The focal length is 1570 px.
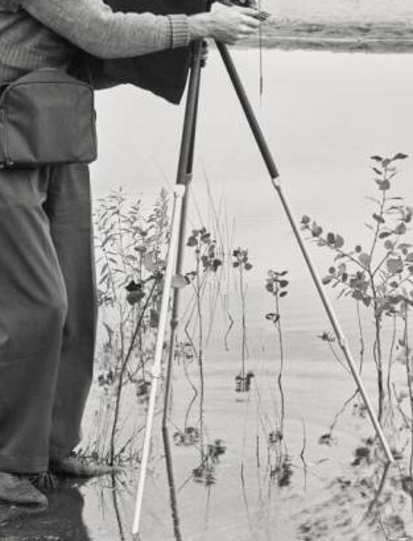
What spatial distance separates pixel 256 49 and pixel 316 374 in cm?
806

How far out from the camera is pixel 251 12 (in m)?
4.55

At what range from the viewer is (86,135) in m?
4.61

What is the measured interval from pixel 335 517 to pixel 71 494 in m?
0.82

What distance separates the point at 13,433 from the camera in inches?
186

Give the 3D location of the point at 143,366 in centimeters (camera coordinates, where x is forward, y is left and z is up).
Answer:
(606, 24, -37)

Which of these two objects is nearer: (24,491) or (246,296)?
(24,491)

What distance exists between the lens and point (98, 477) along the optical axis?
4985 mm

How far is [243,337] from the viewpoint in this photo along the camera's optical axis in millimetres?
6314

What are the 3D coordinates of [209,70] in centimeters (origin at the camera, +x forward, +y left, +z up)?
(1261, -2, 161)

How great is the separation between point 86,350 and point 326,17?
9.57m

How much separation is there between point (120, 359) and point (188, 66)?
156 cm

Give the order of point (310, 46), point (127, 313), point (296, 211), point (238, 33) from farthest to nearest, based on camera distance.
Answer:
point (310, 46) > point (296, 211) > point (127, 313) > point (238, 33)

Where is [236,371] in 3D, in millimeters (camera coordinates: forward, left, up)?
(6010, -116, -386)

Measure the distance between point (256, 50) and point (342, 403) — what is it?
8.27 m

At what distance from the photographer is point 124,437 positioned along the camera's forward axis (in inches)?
210

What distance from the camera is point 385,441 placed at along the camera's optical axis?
16.4 feet

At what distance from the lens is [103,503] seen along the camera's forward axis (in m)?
4.74

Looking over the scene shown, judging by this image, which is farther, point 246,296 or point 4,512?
point 246,296

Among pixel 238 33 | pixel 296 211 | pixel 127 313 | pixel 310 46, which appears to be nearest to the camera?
pixel 238 33

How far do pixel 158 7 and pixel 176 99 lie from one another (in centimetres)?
33

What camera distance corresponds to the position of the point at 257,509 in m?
4.68

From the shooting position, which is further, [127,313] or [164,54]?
[127,313]
